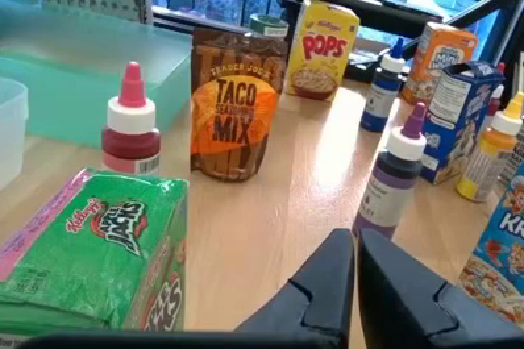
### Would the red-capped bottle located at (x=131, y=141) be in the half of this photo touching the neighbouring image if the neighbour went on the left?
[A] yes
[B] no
A

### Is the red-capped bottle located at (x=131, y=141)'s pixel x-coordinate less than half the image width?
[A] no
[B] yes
B

